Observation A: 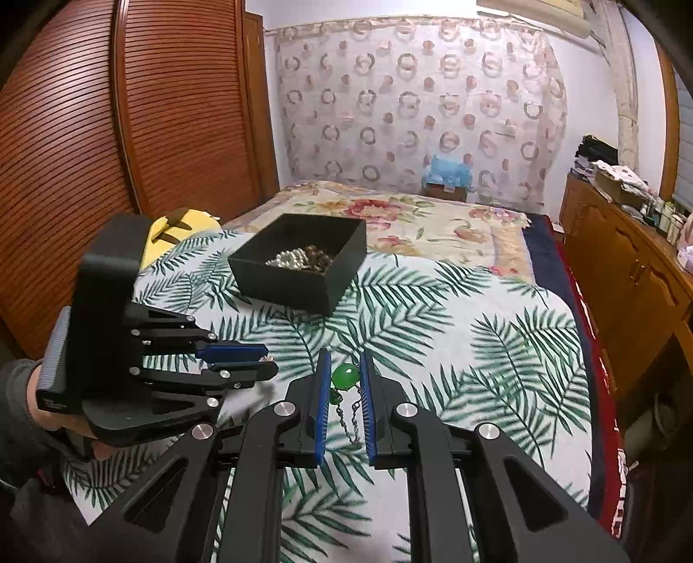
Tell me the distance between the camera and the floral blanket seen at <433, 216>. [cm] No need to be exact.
about 115 centimetres
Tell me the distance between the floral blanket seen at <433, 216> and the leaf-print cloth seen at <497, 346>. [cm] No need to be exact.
about 103 centimetres
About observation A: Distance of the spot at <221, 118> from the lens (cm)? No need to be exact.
about 97 centimetres
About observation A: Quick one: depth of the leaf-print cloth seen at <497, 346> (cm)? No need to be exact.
about 23 centimetres
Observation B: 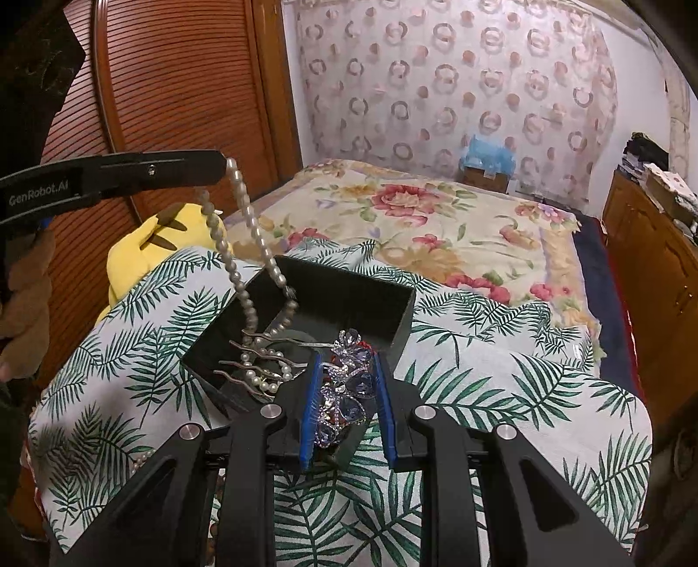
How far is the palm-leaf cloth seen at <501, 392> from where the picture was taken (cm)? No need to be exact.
about 17 centimetres
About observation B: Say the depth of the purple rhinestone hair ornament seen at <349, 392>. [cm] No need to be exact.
about 12 centimetres
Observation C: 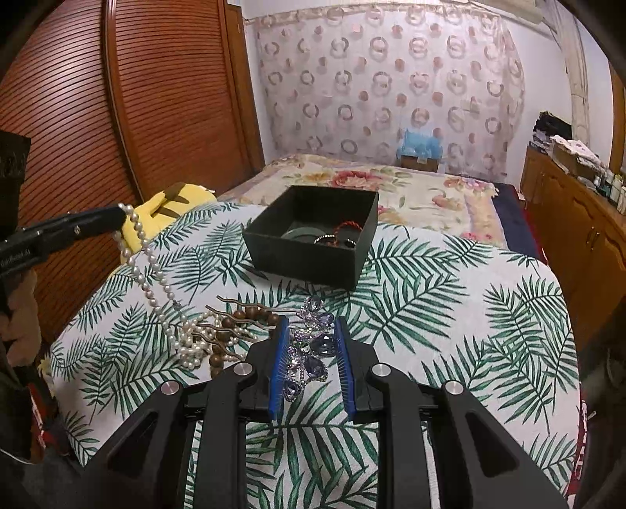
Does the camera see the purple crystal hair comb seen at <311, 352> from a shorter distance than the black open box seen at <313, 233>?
yes
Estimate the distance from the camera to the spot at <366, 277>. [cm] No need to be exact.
about 26 centimetres
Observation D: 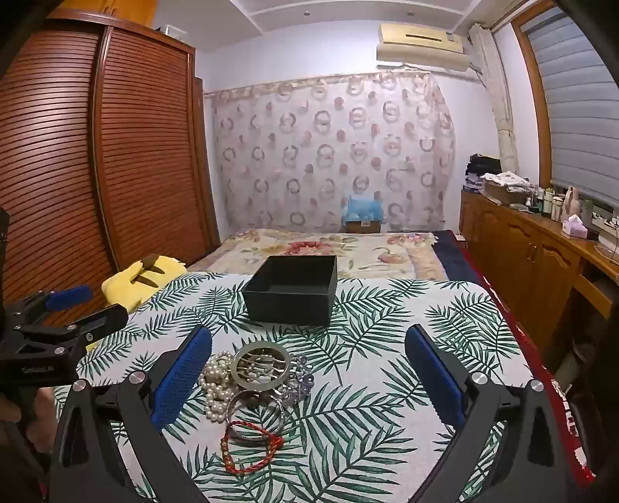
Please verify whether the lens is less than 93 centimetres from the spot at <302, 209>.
no
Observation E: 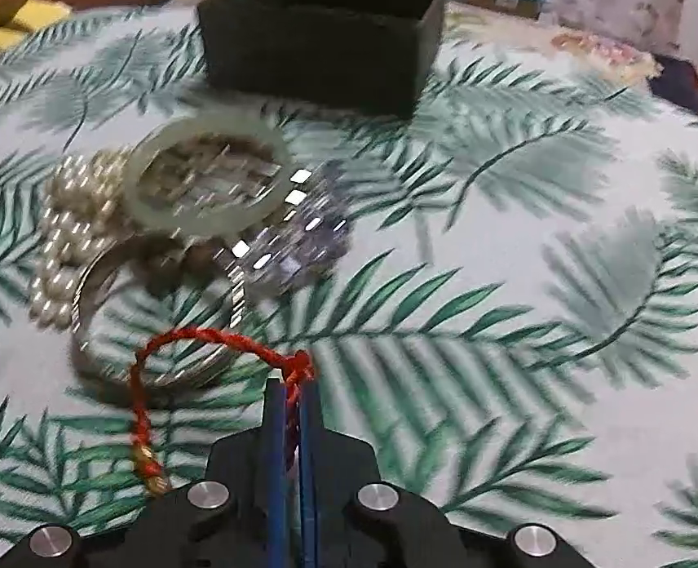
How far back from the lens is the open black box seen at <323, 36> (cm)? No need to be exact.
about 24 centimetres
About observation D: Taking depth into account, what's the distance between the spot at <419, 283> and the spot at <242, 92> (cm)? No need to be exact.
about 239 centimetres
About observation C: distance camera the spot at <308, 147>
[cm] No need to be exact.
about 210 centimetres
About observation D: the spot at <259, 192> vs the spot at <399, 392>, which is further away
the spot at <259, 192>
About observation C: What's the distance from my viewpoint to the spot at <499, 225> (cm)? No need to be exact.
about 78 centimetres
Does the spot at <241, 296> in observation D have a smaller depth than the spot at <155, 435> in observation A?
no
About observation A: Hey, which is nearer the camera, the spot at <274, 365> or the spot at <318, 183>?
the spot at <274, 365>
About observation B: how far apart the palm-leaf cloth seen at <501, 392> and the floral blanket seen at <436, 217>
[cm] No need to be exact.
about 84 centimetres
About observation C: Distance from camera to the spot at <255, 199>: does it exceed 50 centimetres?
yes
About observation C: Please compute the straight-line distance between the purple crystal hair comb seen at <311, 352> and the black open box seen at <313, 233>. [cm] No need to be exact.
about 23 centimetres
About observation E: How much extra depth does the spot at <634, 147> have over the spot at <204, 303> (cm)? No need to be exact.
about 9 centimetres
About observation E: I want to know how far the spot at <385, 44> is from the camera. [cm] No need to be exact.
about 23 centimetres
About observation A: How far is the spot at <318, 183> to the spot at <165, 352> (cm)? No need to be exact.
about 146 centimetres
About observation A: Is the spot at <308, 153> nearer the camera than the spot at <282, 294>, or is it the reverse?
the spot at <282, 294>
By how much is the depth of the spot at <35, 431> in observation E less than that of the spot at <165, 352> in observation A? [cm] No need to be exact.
3 centimetres
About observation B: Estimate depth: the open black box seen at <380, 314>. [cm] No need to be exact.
about 21 centimetres
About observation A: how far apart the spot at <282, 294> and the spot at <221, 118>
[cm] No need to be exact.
about 119 centimetres
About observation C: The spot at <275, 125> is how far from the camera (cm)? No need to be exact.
about 204 centimetres
